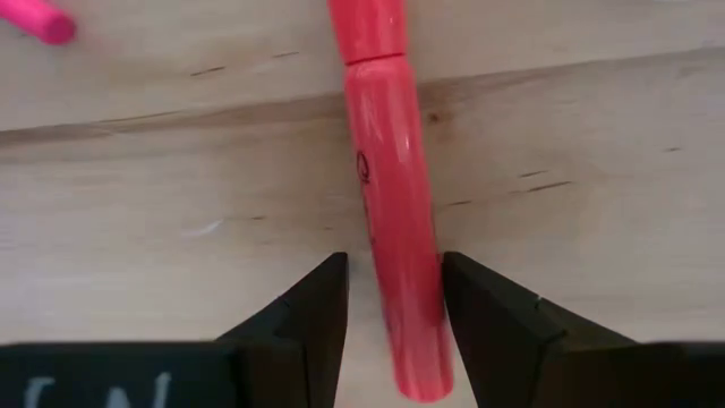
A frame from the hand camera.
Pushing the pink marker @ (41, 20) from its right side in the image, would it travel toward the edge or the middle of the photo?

The edge

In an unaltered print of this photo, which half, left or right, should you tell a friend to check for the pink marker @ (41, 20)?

Left

